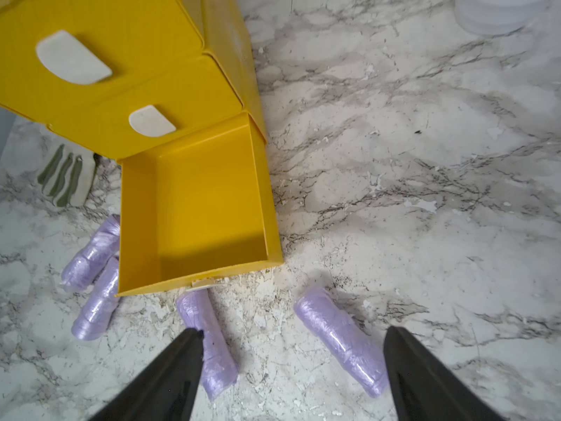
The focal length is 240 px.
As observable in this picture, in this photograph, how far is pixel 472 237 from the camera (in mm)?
238

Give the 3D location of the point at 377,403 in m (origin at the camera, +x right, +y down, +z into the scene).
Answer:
(0.095, 0.175, 0.228)

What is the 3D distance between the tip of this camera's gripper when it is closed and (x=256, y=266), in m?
0.162

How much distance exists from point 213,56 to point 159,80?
0.174 feet

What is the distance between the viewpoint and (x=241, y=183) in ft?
1.063

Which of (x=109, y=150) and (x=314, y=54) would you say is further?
(x=314, y=54)

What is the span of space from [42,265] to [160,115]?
0.369 metres

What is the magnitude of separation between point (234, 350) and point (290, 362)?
0.226ft

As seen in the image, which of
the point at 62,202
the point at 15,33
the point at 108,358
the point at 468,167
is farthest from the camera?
the point at 62,202

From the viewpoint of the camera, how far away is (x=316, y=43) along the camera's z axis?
14.05 inches

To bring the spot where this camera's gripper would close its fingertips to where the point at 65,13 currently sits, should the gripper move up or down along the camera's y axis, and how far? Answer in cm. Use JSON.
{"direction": "up", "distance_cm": 17.1}

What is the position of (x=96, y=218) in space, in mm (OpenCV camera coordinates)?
(-302, 12, 397)

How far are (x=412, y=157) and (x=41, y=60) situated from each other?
346mm

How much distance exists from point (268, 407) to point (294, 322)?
0.278 feet

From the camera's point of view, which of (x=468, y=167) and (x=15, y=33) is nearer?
(x=15, y=33)

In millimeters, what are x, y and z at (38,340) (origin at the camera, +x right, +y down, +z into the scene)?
(-369, 184, 371)

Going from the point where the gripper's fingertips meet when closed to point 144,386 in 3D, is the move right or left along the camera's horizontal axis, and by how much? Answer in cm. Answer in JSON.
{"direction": "left", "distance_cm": 4.3}

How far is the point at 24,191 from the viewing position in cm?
46.9

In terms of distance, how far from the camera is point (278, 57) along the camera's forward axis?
1.219ft

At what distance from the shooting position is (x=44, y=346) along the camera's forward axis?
1.196 ft

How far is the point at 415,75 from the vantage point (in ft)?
0.978

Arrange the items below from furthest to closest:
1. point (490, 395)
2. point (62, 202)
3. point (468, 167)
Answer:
point (62, 202) > point (468, 167) > point (490, 395)

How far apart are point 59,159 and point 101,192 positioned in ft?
0.407

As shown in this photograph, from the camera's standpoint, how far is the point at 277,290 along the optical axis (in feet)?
0.928

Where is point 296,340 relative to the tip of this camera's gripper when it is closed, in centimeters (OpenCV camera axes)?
(1.4, 8.5, 16.8)

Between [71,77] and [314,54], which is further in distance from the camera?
[314,54]

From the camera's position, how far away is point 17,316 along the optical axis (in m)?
0.395
